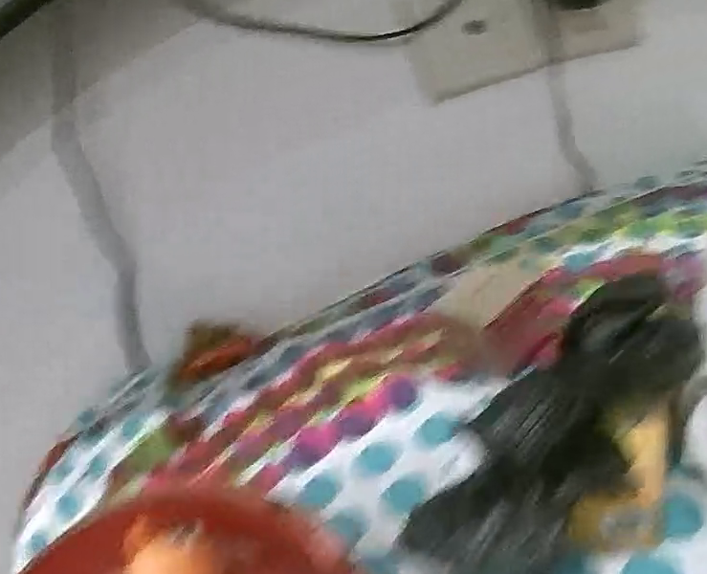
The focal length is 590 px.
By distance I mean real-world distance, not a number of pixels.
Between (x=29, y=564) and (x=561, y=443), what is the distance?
1.049 ft

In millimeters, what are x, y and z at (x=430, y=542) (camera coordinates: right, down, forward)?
(26, 89, 191)

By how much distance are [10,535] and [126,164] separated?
1.361 feet

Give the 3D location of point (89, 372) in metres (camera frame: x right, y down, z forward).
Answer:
(-0.226, 0.059, 0.463)

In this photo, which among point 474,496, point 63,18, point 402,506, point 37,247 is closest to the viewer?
point 474,496

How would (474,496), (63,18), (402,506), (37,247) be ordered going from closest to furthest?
(474,496) < (402,506) < (63,18) < (37,247)

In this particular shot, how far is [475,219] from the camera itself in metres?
0.45

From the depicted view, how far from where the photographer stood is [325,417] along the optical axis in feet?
1.13

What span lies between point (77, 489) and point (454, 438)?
26.8 centimetres

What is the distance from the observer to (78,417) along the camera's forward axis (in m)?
0.44

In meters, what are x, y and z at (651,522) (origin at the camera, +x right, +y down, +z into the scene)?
(0.106, 0.082, 0.179)

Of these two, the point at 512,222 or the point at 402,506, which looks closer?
the point at 402,506

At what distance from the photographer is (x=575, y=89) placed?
0.41 metres

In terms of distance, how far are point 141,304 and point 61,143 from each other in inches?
5.64

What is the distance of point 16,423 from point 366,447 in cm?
36.1

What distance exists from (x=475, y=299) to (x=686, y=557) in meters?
0.17

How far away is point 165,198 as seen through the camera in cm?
41.6

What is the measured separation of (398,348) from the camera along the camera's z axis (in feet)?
1.22

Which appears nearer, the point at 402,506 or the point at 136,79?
the point at 402,506

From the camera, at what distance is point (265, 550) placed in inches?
10.53

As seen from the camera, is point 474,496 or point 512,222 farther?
point 512,222

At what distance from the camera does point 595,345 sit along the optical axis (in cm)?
20.2

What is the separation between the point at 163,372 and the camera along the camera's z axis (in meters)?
0.45
